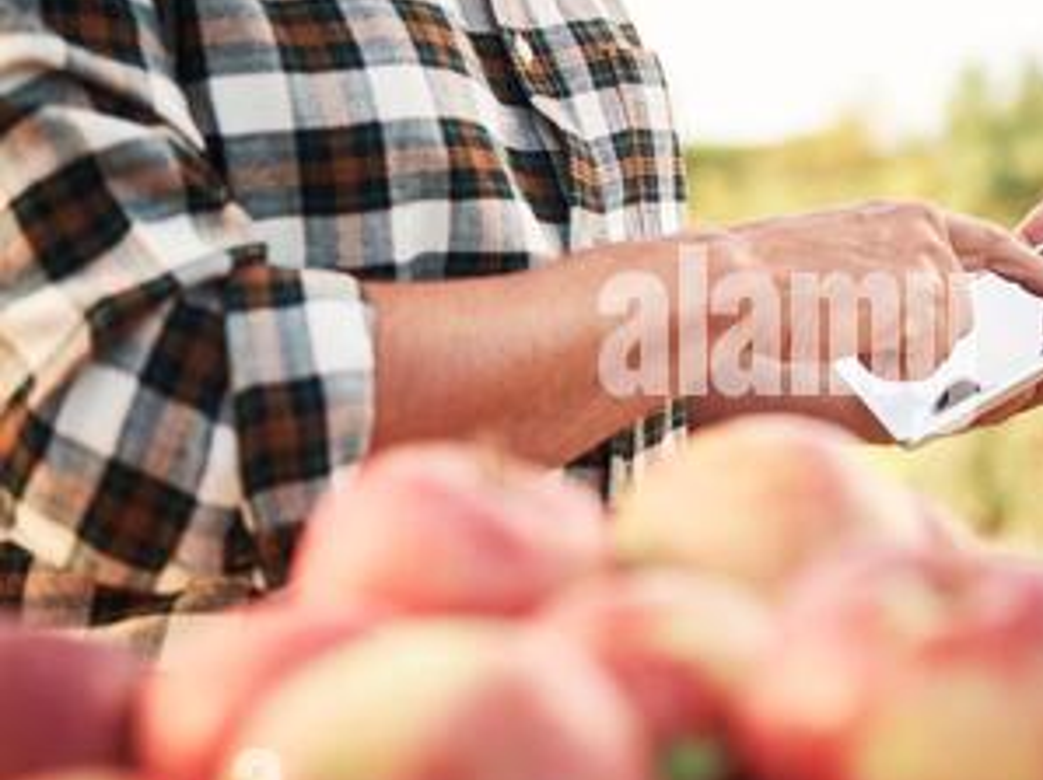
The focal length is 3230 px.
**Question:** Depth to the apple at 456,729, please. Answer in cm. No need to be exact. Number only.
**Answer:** 76

